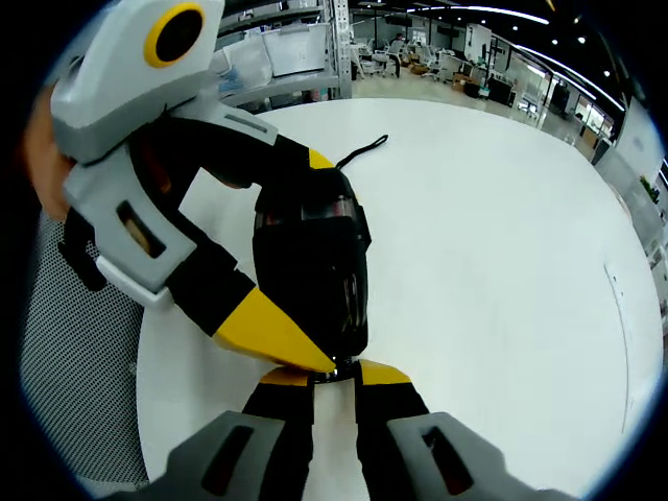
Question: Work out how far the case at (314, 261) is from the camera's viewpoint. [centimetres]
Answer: About 7.7 centimetres.

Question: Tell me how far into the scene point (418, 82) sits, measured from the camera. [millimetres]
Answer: About 2918 millimetres.

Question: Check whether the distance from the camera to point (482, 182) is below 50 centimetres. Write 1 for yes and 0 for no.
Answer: 1

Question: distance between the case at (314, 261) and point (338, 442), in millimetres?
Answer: About 109 millimetres.

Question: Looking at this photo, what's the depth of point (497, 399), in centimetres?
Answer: About 9.7 centimetres.

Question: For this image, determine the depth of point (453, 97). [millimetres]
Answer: About 2542 millimetres.

